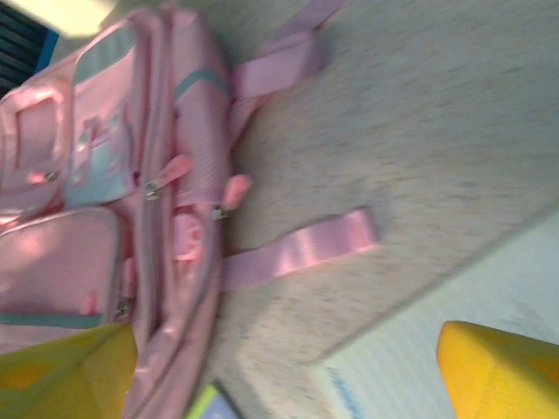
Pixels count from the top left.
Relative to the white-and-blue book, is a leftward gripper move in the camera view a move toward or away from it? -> Away from
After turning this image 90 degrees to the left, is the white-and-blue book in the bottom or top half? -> Top
